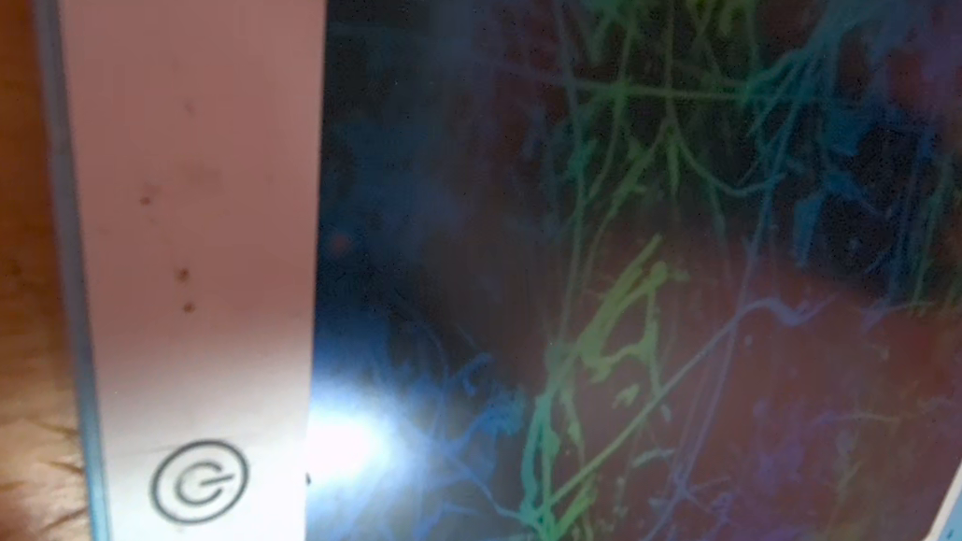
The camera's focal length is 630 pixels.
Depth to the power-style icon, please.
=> The depth of the power-style icon is 8.9 centimetres.
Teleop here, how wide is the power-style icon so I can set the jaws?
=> The width across the power-style icon works out to 1.3 centimetres.
